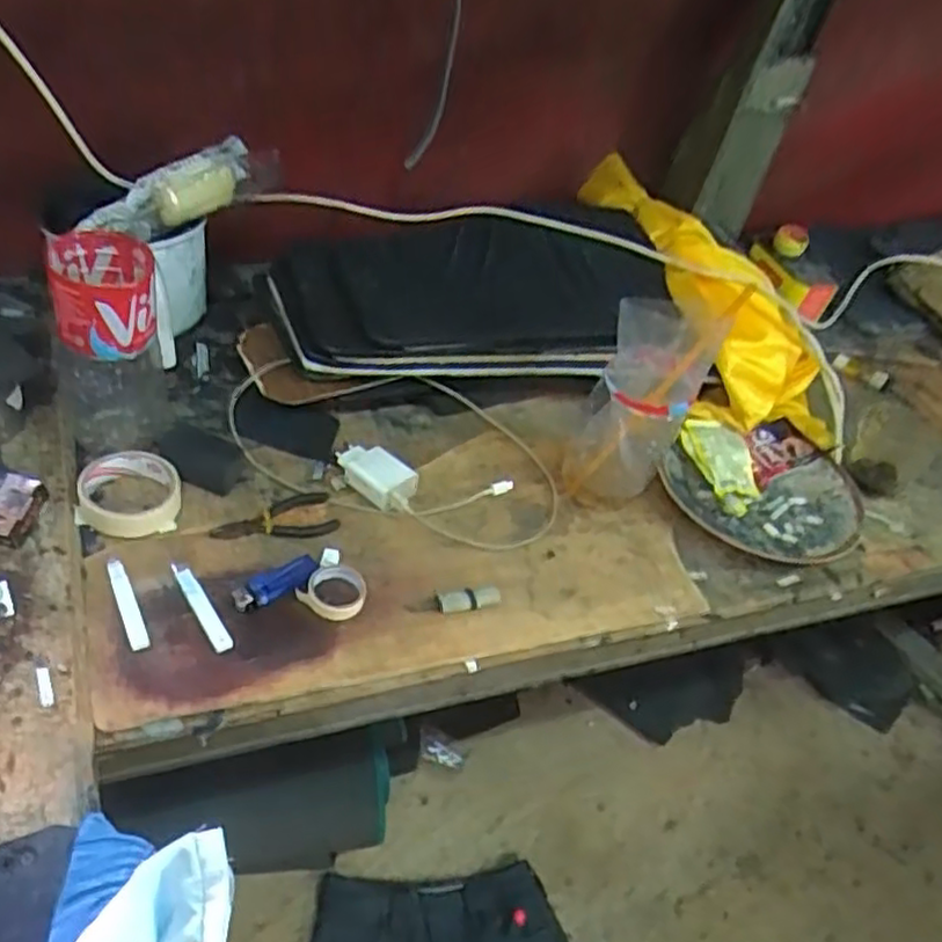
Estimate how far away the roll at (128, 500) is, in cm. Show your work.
Edges: (76, 494), (181, 494)
Real size ≈ 9.6 cm
Apparent size = 181 - 76 = 105 px
Focal length ≈ 790 px
Depth = focal length · real size / apparent size = 790 · 9.6 / 105 = 72.2 cm
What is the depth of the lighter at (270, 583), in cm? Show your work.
Edges: (234, 604), (317, 562)
Real size ≈ 8.0 cm
Apparent size = √((317 - 234)² + (604 - 562)²) = 93 px
Depth = focal length · real size / apparent size = 790 · 8.0 / 93 = 68.0 cm
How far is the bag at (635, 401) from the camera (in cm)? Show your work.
Edges: (677, 307), (605, 504)
Real size ≈ 19.7 cm
Apparent size = √((677 - 605)² + (504 - 307)²) = 210 px
Depth = focal length · real size / apparent size = 790 · 19.7 / 210 = 74.1 cm
